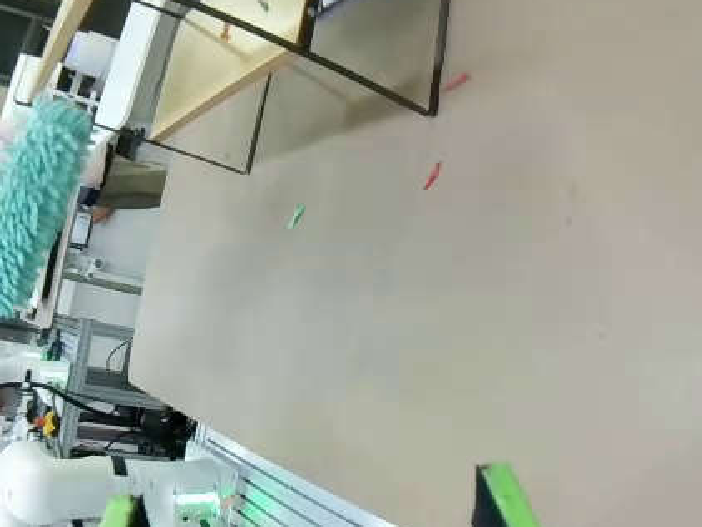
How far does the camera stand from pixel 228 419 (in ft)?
2.51

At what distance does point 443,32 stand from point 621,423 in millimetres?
420

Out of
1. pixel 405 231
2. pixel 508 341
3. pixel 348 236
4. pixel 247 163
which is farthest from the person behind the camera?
pixel 247 163

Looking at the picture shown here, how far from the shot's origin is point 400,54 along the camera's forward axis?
64.0 centimetres

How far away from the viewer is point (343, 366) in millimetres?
597

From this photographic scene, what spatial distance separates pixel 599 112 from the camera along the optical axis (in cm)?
41.5

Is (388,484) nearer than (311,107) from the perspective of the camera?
Yes

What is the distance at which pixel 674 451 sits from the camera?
31.4 cm

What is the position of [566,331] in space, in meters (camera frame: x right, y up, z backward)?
(0.152, -0.046, -0.402)

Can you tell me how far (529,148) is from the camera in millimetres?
465

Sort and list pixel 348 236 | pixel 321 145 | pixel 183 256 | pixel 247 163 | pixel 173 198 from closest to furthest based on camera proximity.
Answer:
pixel 348 236
pixel 321 145
pixel 247 163
pixel 183 256
pixel 173 198

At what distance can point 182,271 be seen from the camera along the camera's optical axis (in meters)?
1.03

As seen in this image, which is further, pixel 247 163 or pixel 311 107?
pixel 247 163

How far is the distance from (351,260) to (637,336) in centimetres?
33.4

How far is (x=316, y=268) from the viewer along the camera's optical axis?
676 millimetres

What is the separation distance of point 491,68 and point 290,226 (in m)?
0.34

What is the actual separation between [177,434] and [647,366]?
246.9 cm

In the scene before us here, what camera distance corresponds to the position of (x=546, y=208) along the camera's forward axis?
440 mm

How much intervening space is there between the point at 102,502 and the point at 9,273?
0.47 metres

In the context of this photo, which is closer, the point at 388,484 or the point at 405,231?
the point at 388,484

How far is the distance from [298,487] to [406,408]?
420 millimetres

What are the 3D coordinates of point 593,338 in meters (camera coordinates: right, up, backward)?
(0.165, -0.048, -0.382)

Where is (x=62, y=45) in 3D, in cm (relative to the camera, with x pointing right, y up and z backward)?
(-27.8, 22.1, -51.6)
